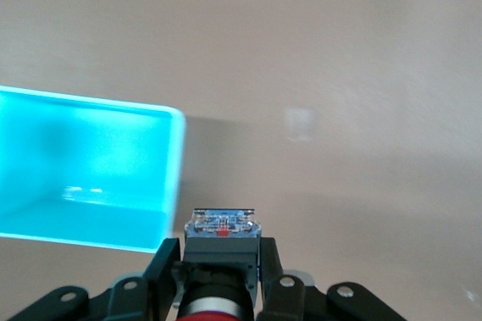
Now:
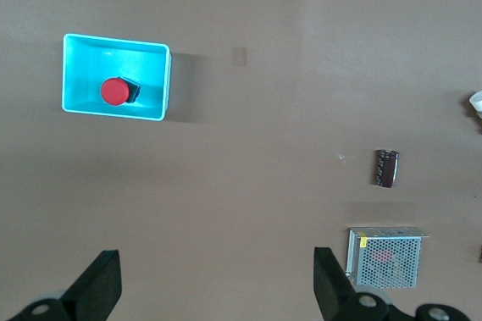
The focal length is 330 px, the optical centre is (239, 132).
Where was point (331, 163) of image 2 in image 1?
[454, 306]
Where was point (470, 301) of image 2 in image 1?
out of view
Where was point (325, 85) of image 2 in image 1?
[444, 173]
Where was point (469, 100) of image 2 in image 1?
out of view
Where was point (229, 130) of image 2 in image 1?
[279, 249]
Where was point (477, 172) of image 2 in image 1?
out of view
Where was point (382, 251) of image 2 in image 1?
out of view
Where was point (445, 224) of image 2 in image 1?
out of view
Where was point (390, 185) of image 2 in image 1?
out of view
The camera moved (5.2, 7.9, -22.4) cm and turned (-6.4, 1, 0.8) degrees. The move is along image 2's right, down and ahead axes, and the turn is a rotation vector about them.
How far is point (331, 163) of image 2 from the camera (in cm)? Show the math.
In image 1: (454, 306)
Lens distortion: small
Without the rotation = (454, 306) rotated by (6.4, -1, -0.8) degrees = (438, 257)
Disparity in x = 438 - 331 = 107 px
Pixels from centre = 438 - 239 = 199 px
Depth = (focal length * move right - pixels from centre * move ahead) / disparity = (330 * 5.2 - 199 * (-22.4)) / 107 = (1716 - (-4457.6)) / 107 = 6173.6 / 107 = 57.7 cm
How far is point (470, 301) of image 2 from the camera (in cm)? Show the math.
In image 1: out of view, so can't triangulate
Depth: about 63.6 cm
